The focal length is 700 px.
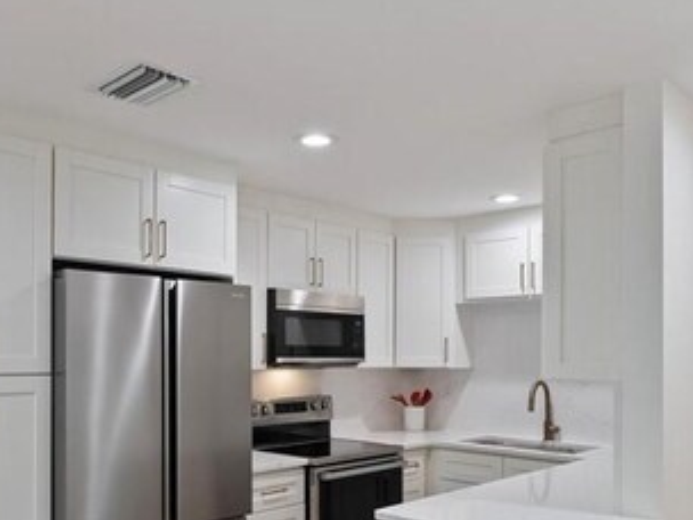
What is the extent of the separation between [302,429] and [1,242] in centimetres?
227

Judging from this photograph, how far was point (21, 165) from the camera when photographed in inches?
104

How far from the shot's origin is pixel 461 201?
436 cm

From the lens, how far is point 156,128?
2881mm

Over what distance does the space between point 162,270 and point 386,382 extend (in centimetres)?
247

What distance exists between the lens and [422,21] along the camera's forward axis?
2.02m

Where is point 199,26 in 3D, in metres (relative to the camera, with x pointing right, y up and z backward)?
(-0.41, 0.64, -2.01)

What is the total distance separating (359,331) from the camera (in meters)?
4.39

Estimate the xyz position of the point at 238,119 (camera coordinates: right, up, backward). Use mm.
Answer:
(-428, 531, -2777)

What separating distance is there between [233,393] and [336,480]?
3.01 ft

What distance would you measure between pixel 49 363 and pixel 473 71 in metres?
1.87

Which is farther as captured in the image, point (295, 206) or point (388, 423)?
point (388, 423)

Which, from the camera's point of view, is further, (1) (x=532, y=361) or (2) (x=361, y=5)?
(1) (x=532, y=361)

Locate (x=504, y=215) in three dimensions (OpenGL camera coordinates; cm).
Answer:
(102, 27, -473)

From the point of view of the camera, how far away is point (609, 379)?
2.43 metres

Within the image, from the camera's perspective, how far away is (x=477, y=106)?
269 centimetres

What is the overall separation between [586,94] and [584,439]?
272cm

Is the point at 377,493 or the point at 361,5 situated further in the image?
the point at 377,493

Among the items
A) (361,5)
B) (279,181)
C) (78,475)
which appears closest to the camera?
(361,5)

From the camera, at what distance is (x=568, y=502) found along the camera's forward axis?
8.25ft

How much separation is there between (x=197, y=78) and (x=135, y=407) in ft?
4.19

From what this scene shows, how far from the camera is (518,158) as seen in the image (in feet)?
11.1

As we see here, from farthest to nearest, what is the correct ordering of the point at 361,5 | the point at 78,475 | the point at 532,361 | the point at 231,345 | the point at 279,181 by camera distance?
the point at 532,361 > the point at 279,181 > the point at 231,345 > the point at 78,475 > the point at 361,5
